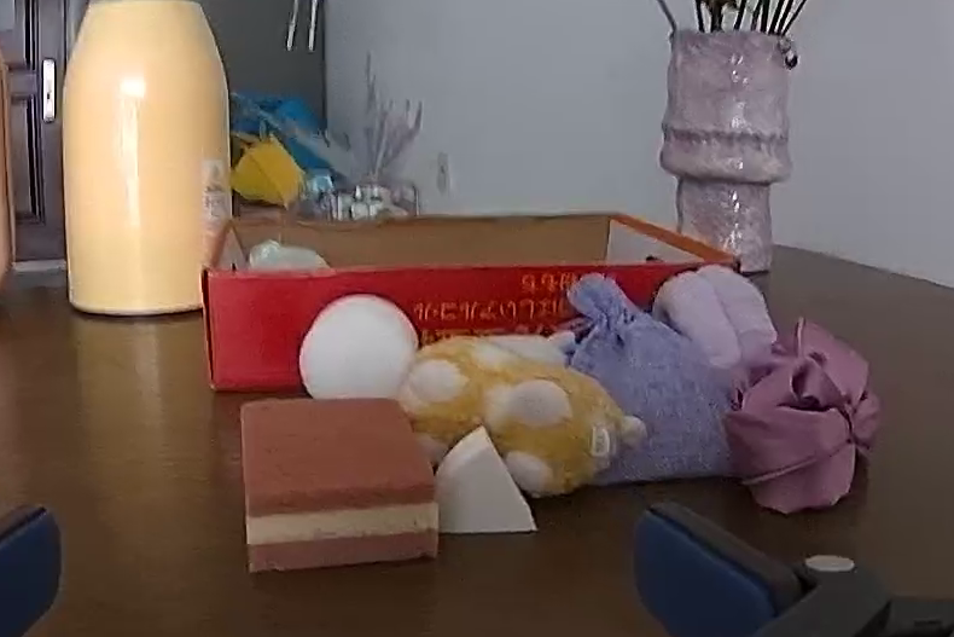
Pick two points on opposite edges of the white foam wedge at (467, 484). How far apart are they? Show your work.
Actual size ≈ 3.8 cm
Edges: (450, 449), (492, 533)
Size in the image = √((492 − 450)² + (533 − 449)²) = 94 px
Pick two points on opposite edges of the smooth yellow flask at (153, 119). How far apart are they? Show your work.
Actual size ≈ 13.6 cm
Edges: (60, 119), (228, 119)
Size in the image = 228 − 60 = 168 px
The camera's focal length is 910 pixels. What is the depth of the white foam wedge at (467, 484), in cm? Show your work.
Distance from the camera = focal length × actual size / size in the image = 910 × 3.8 / 94 = 36.8 cm
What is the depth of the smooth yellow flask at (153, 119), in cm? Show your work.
Distance from the camera = focal length × actual size / size in the image = 910 × 13.6 / 168 = 73.7 cm
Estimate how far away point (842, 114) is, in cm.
93.4
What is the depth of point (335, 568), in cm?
31.8
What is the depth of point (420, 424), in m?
0.387
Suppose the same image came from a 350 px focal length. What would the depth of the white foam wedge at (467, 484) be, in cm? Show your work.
Distance from the camera = focal length × actual size / size in the image = 350 × 3.8 / 94 = 14.1 cm
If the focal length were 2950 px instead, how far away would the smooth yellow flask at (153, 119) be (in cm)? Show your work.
Distance from the camera = focal length × actual size / size in the image = 2950 × 13.6 / 168 = 238.8 cm
